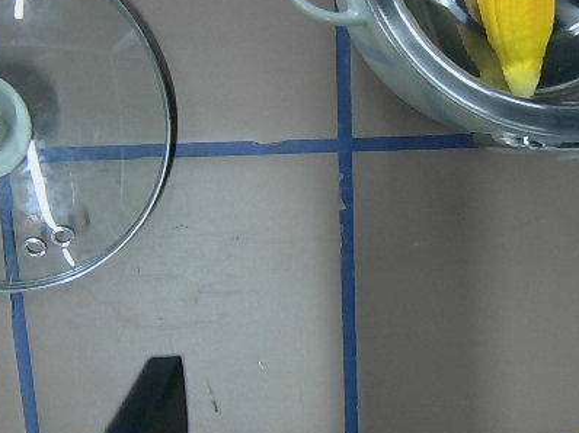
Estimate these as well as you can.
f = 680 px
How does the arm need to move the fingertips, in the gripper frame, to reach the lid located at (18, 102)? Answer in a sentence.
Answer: The three-part move needed to put the fingertips on the lid located at (18, 102) is 9 inches left, 2 inches up and 11 inches forward.
